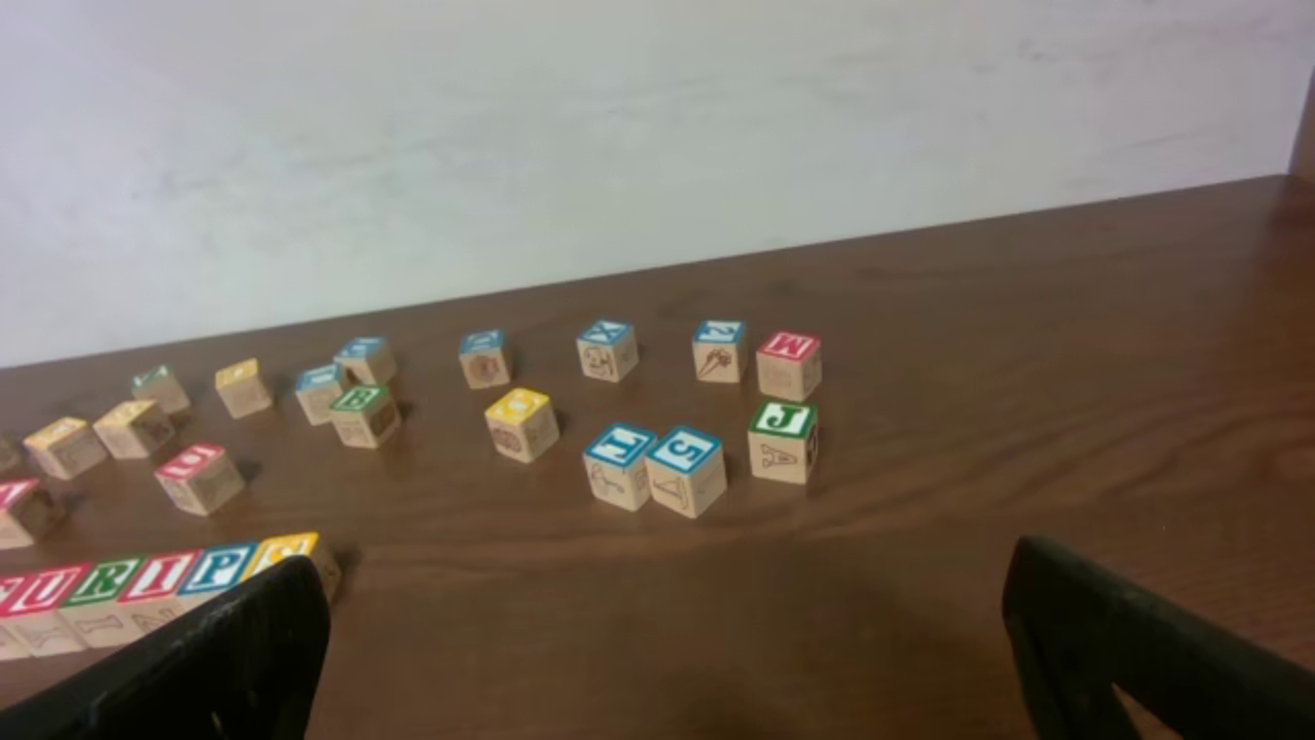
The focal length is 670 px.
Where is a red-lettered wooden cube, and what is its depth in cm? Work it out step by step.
Position in the image: (198, 475)
Opposite edges: (182, 452), (220, 506)
Size in the image = √((220 - 182)² + (506 - 452)²) = 66 px
Real size ≈ 4.1 cm
Distance = focal length × real size / size in the image = 670 × 4.1 / 66 = 41.6 cm
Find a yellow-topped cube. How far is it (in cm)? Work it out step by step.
Position in the image: (522, 420)
Opposite edges: (495, 446), (550, 402)
Size in the image = √((550 - 495)² + (446 - 402)²) = 70 px
Real size ≈ 4.4 cm
Distance = focal length × real size / size in the image = 670 × 4.4 / 70 = 42.1 cm
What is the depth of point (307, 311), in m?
0.64
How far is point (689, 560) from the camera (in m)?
0.32
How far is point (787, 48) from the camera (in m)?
0.54
